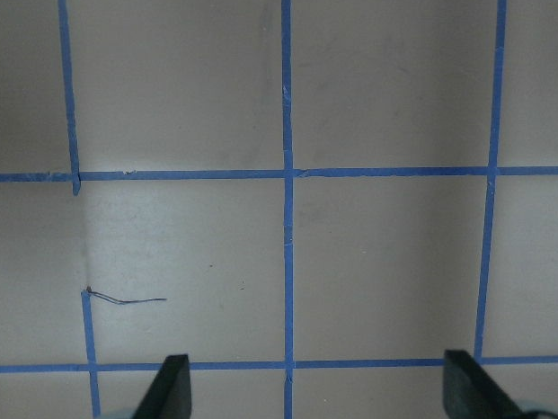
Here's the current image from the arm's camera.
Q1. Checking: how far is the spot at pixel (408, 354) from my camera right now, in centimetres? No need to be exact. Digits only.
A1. 52

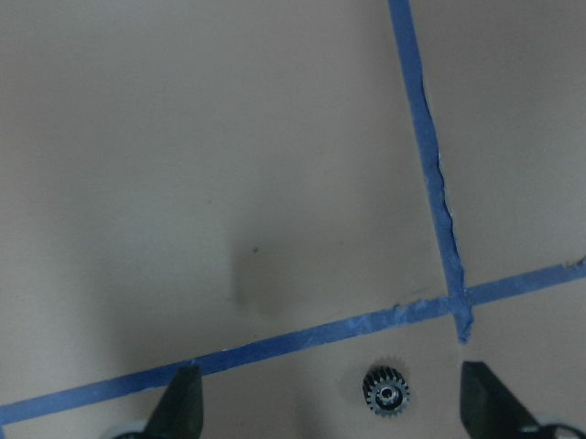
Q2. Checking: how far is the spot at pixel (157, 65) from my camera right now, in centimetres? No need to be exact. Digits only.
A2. 20

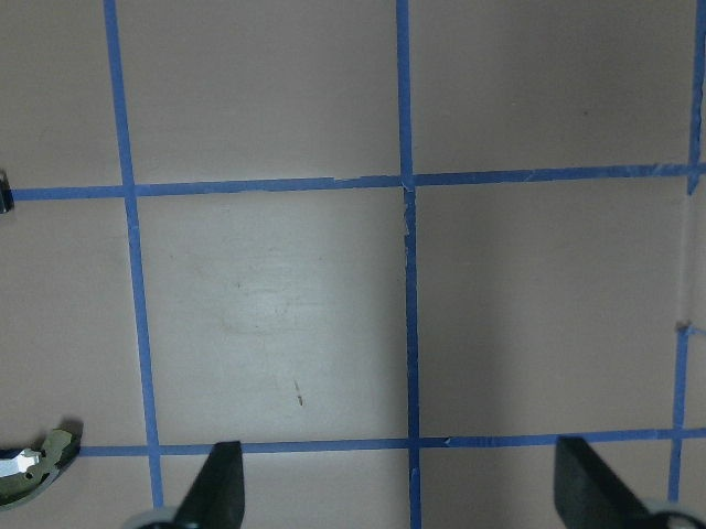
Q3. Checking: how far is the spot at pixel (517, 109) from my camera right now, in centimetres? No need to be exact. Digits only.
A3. 43

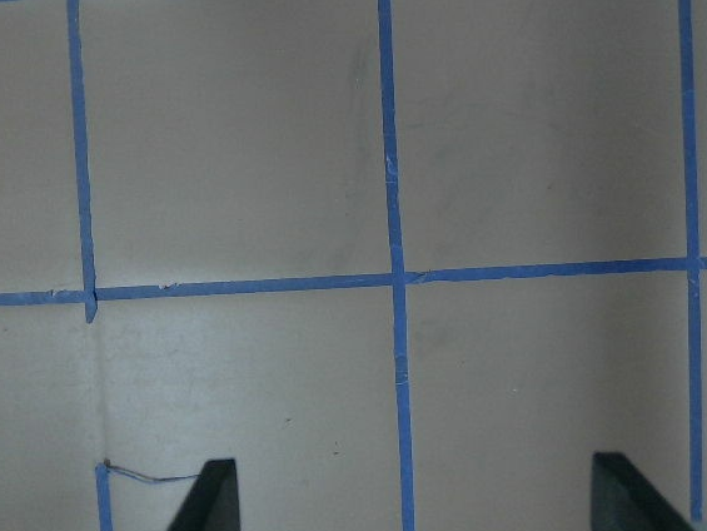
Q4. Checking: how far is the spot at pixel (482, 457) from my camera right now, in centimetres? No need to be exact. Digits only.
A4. 48

